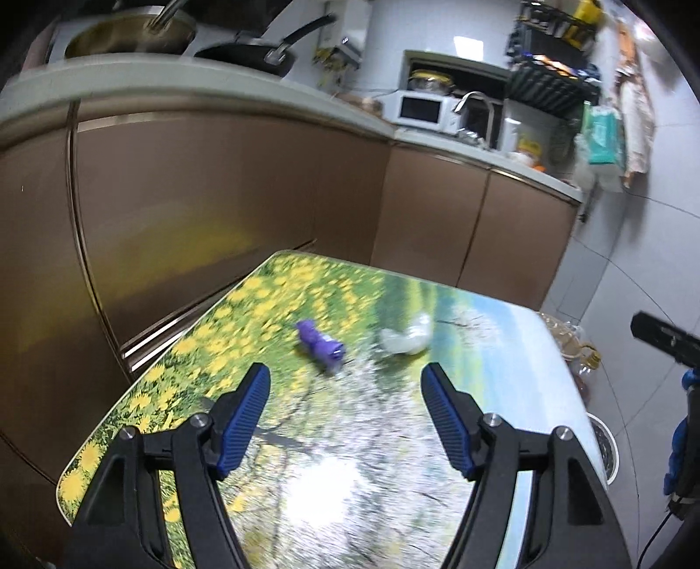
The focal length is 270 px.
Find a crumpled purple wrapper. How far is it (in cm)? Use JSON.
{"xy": [320, 342], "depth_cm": 29.7}
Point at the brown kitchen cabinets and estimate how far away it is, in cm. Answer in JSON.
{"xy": [219, 188], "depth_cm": 37.3}
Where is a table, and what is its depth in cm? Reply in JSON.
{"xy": [516, 333], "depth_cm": 40.8}
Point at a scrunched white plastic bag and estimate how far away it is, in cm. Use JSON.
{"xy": [407, 337], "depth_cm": 32.5}
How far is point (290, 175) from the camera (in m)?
0.530
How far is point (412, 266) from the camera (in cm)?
128.8
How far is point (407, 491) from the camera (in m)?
0.182
